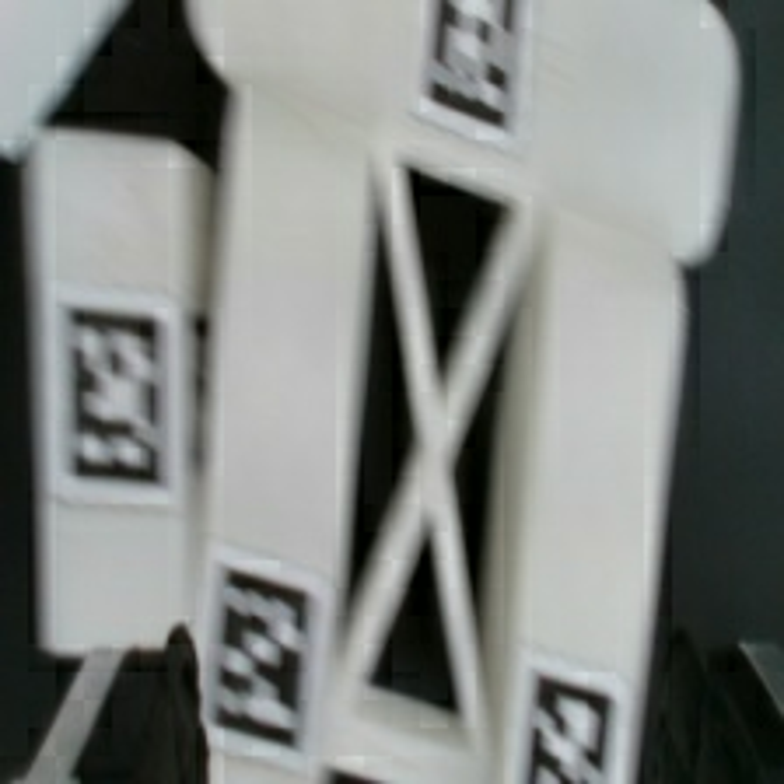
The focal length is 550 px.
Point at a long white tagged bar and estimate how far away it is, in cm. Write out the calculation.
Location: (593, 141)
Edges: (215, 392), (673, 392)
Size in pixels = 673 - 215 = 458 px
Real size ~ 10.3 cm
Depth = focal length * real size / size in pixels = 550 * 10.3 / 458 = 12.4 cm
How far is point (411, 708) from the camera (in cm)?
14.0
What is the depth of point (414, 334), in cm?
13.1
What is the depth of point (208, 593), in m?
0.12
